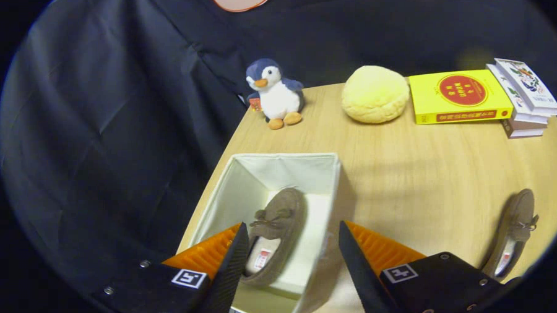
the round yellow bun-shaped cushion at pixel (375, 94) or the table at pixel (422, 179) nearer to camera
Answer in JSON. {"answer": "table"}
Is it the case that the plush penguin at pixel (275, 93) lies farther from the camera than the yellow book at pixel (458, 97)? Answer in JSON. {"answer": true}
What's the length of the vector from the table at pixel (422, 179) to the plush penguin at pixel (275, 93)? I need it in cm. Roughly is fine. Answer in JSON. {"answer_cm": 43}
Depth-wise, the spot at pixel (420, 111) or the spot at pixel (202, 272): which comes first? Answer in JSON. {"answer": "spot at pixel (202, 272)"}
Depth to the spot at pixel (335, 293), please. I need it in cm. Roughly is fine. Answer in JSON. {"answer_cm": 26}
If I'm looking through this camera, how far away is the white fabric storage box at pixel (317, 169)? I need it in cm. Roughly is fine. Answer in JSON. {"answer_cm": 30}
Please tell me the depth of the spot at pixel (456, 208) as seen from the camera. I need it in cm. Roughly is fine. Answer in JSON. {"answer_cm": 25}
